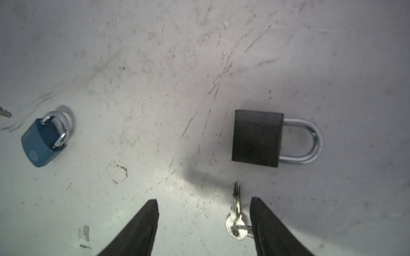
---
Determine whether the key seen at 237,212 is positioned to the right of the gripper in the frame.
yes
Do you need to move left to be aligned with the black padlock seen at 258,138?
no
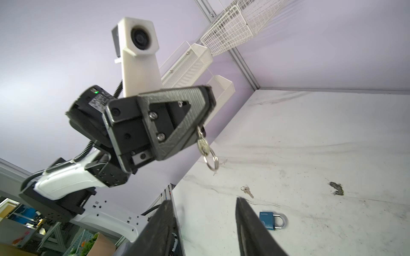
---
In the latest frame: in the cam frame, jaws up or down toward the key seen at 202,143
up
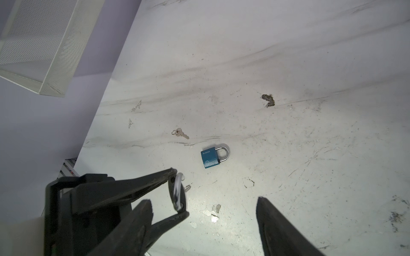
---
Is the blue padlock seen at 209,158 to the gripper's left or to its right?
right
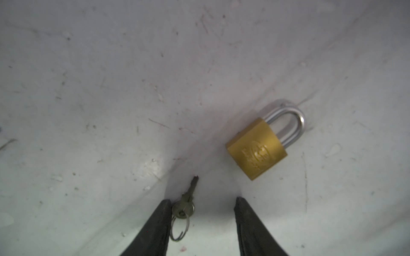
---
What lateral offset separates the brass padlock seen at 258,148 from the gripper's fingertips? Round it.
1 inch to the right
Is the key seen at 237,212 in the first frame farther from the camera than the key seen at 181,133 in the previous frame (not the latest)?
no
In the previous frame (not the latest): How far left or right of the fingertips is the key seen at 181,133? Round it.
2 inches to the left
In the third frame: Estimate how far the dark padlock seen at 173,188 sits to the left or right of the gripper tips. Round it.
1 inch to the left
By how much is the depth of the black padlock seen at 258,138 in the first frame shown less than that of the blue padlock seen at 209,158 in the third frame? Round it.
9 inches
